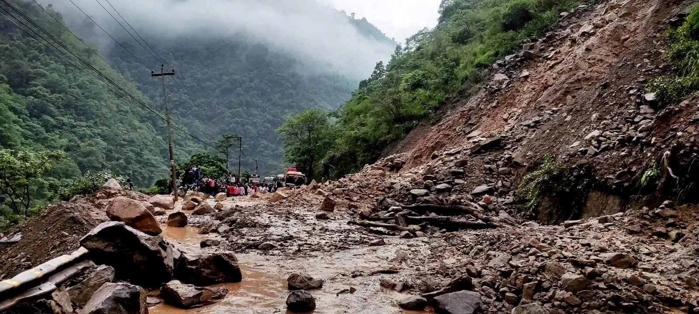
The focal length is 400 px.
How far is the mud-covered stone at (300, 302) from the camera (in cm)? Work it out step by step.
Edges: (285, 302), (315, 302)
Physical span ≈ 36.0 cm
Span in the image = 315 - 285 = 30 px
Distance = focal length × physical span / span in the image = 400 × 36.0 / 30 = 480.0 cm
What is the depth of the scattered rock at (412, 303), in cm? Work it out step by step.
Edges: (396, 302), (428, 302)
Physical span ≈ 38.1 cm
Span in the image = 428 - 396 = 32 px
Distance = focal length × physical span / span in the image = 400 × 38.1 / 32 = 476.2 cm
